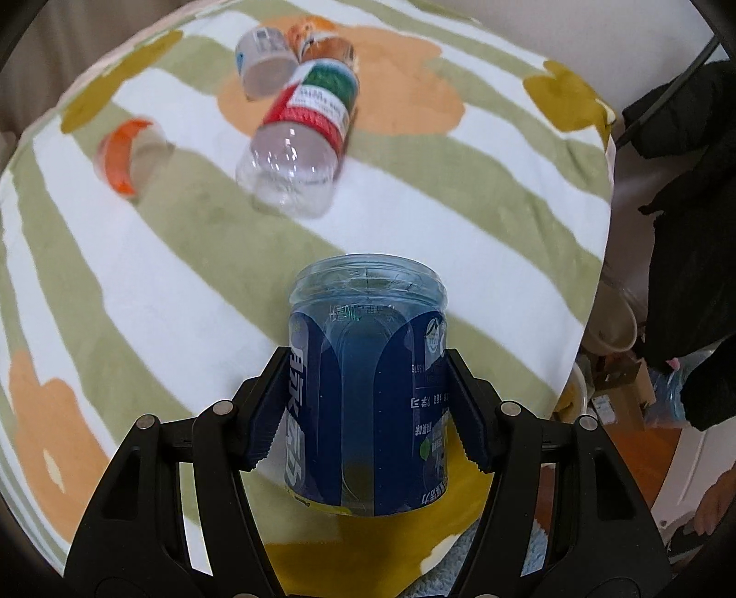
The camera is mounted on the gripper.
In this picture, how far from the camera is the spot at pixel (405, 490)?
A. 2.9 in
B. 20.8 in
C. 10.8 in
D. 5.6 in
A. 2.9 in
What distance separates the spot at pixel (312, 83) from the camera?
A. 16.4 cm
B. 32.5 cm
A. 16.4 cm
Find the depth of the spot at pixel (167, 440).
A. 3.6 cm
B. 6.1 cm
B. 6.1 cm
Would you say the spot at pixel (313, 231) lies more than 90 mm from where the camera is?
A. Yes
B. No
A. Yes
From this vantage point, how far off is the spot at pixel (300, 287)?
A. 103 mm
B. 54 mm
A. 103 mm
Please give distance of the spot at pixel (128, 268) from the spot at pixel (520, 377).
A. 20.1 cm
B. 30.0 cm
B. 30.0 cm
